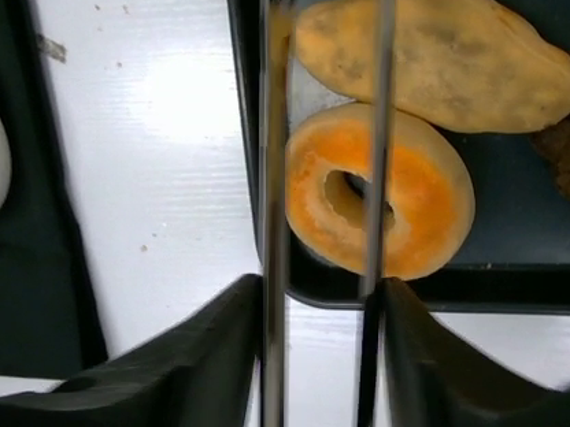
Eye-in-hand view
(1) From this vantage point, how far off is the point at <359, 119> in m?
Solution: about 0.240 m
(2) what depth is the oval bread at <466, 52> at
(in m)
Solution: about 0.216 m
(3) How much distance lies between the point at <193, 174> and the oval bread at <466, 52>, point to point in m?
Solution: about 0.169 m
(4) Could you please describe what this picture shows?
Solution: A gripper with two thin fingers is held above a dark tray containing a ring-shaped bread and other bread-like items, on a white surface.
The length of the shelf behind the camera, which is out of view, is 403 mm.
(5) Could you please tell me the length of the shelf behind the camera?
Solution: The shelf behind the camera is 403 mm long.
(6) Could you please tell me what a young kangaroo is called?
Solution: A young kangaroo is called a joey.
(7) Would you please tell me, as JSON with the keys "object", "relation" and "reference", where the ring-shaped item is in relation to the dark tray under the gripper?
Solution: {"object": "ring-shaped item", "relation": "in", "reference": "dark tray"}
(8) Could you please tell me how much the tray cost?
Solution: I'm afraid the photo can't tell me what the tray cost.
